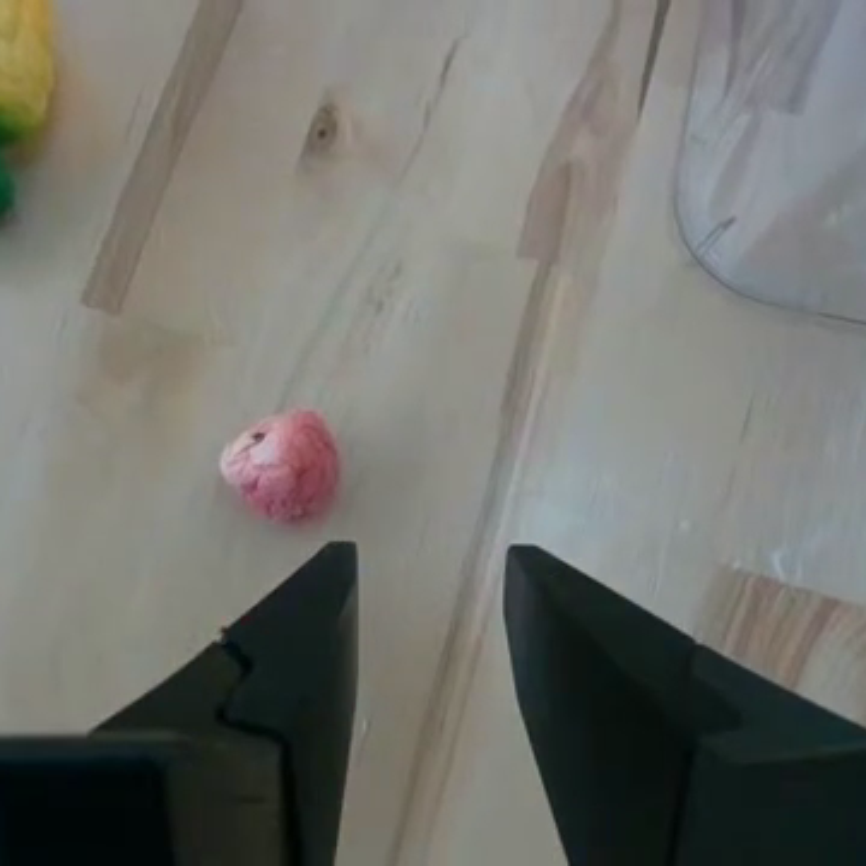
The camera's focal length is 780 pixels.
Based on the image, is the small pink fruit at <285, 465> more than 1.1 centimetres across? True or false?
True.
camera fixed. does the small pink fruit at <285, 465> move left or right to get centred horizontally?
Right.
